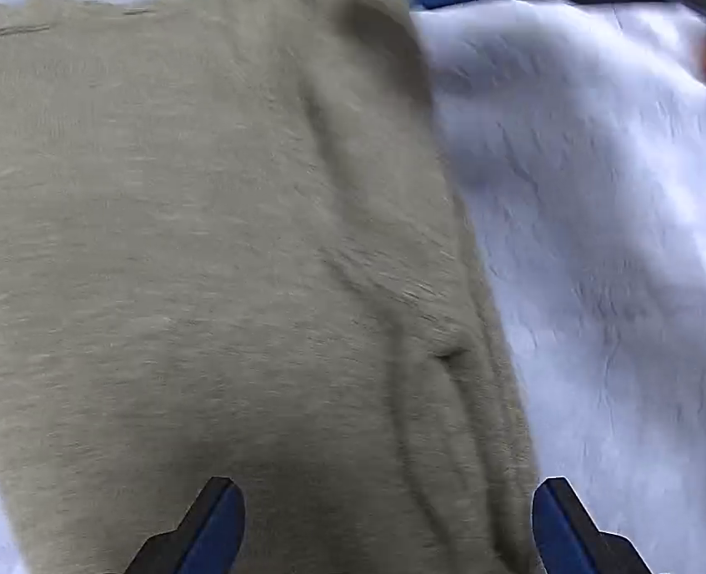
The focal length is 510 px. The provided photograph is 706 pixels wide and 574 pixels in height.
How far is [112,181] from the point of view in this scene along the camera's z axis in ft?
0.70

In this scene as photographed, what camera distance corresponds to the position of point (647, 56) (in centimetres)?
29.9

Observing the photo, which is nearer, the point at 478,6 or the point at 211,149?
the point at 211,149

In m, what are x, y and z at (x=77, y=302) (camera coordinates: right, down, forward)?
(-0.118, 0.003, 0.199)

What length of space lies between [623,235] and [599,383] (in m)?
0.09

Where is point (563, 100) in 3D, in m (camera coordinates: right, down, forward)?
(0.122, -0.115, 0.276)

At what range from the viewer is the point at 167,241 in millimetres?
213

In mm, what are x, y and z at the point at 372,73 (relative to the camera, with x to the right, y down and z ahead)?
(8, -110, 249)

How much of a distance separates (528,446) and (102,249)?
0.713 ft

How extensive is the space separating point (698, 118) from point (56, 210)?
1.334 feet

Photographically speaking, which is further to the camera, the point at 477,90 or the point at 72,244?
the point at 477,90

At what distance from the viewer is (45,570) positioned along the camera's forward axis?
0.17 m

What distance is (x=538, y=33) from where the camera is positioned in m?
0.28

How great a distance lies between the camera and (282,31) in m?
0.25

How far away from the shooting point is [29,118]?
8.15 inches

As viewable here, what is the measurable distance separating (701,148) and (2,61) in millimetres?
443

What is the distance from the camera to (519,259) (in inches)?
9.98

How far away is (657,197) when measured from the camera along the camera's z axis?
285mm

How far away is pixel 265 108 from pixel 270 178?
0.129 feet

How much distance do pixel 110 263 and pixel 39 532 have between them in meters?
0.12

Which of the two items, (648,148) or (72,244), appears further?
(648,148)
